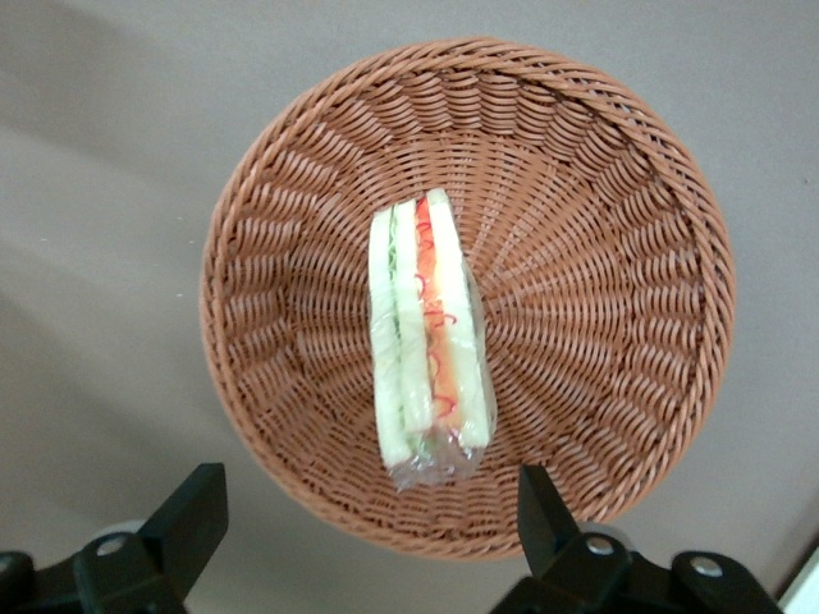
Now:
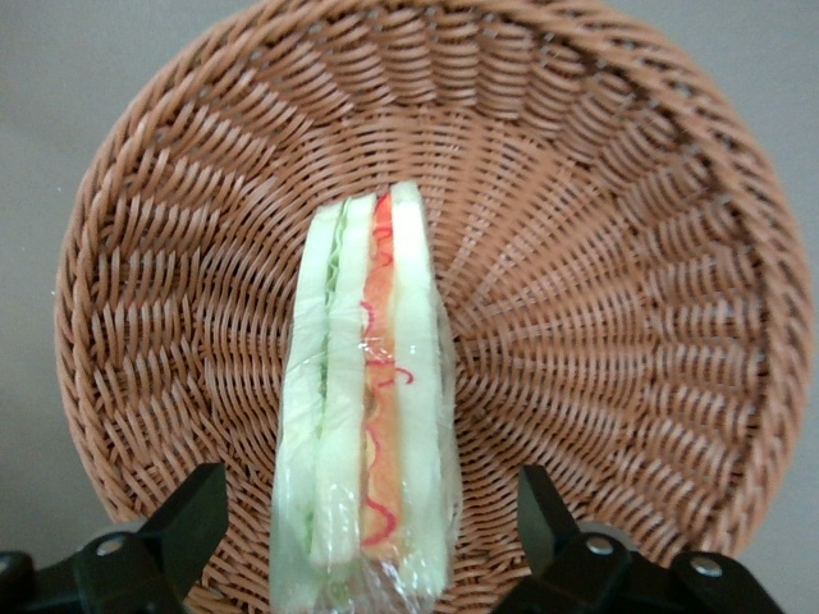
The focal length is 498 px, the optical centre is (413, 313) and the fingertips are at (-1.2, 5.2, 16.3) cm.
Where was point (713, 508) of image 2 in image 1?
[677, 402]
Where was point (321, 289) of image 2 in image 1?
[386, 269]
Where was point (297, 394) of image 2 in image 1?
[381, 337]
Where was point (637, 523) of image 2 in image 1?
[627, 424]
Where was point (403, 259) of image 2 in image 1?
[441, 243]
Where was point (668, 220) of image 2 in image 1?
[630, 196]
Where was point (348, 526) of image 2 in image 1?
[427, 405]
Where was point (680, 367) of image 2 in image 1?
[650, 305]
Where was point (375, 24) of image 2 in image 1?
[407, 83]
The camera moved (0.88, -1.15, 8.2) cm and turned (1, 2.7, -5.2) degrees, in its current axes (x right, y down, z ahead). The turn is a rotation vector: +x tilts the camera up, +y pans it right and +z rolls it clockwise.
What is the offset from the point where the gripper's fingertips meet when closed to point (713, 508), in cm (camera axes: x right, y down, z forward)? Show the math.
In image 1: (677, 402)
Lens distortion: small
Corrected for the turn = (677, 402) rotated by (-1, -2.7, 5.2) degrees = (639, 431)
Parallax in y = 431 - 508 = -77 px
Pixels from centre = 431 - 313 = 118 px
Depth = (focal length * move down - pixels from centre * move ahead) / parallax = (498 * (-1.15) - 118 * 8.2) / (-77) = (-572.7 - 967.6) / (-77) = -1540.3 / (-77) = 20.0 cm
Right of the camera ~ 12.2 cm
Down from the camera ~ 7.9 cm
From the fingertips = (right, down, depth) - fingertips = (12.2, 7.9, 20.0) - (-1.2, 5.2, 16.3) = (13.4, 2.7, 3.7) cm
Between the fingers? no
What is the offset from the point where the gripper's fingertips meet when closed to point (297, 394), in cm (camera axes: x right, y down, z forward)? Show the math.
In image 1: (381, 337)
Lens distortion: small
Corrected for the turn = (381, 337) rotated by (-1, -2.7, 5.2) degrees = (355, 342)
Parallax in x = 355 - 297 = 58 px
Pixels from centre = 355 - 413 = -58 px
Depth = (focal length * move right - pixels from centre * move ahead) / parallax = (498 * 0.88 - (-58) * 8.2) / 58 = (438.24 - (-475.6)) / 58 = 913.84 / 58 = 15.8 cm
Right of the camera = (x - centre x) * depth / focal length = (297 - 413) * 15.8 / 498 = -3.7 cm
Down from the camera = (y - centre y) * depth / focal length = (394 - 313) * 15.8 / 498 = 2.6 cm
From the fingertips = (right, down, depth) - fingertips = (-3.7, 2.6, 15.8) - (-1.2, 5.2, 16.3) = (-2.5, -2.6, -0.5) cm
Between the fingers? no
